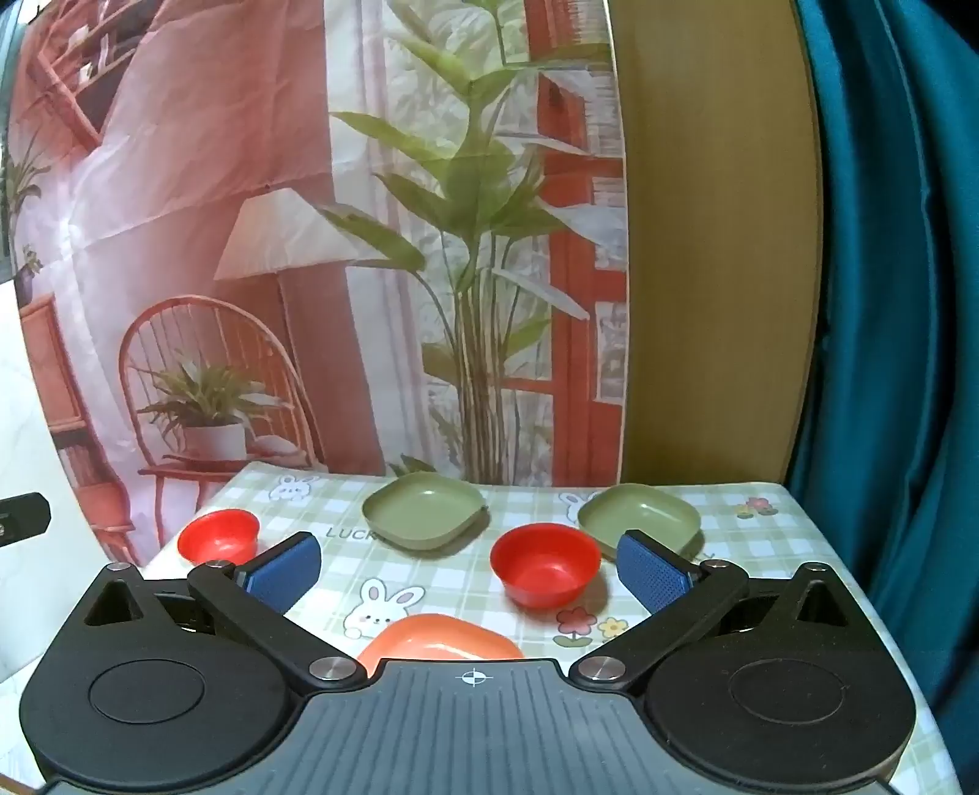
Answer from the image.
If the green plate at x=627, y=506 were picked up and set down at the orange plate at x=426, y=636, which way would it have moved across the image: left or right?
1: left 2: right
1: left
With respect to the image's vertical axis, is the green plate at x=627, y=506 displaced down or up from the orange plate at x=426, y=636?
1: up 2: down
1: up
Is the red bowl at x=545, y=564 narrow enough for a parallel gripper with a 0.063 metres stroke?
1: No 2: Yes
1: No
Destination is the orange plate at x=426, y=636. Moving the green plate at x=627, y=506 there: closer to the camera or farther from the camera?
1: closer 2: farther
1: closer
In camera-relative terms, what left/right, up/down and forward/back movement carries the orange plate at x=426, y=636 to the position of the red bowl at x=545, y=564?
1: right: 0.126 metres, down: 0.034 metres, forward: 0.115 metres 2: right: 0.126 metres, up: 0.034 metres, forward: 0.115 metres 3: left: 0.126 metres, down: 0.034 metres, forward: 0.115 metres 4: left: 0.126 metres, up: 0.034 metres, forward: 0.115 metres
2: right: 0.126 metres, up: 0.034 metres, forward: 0.115 metres
